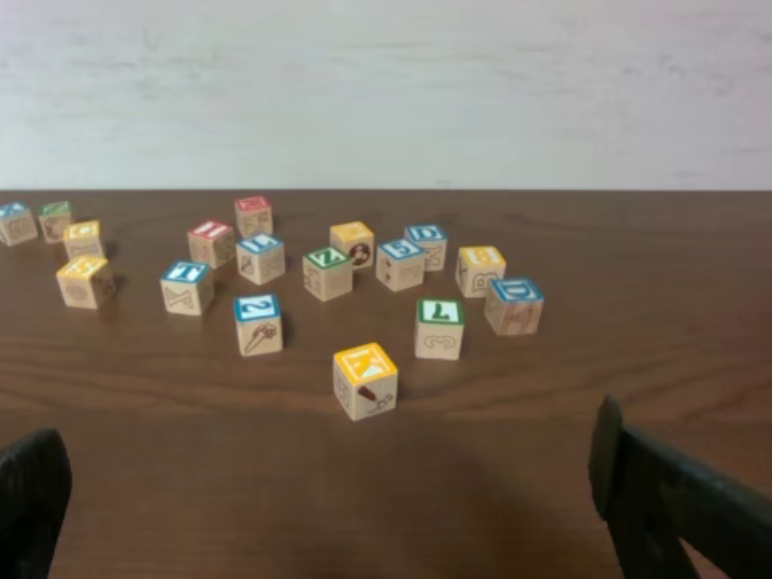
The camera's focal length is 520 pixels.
1. Would you say the cube at <364, 367> is less than 30cm from the gripper's fingertips? (yes/no)
Yes.
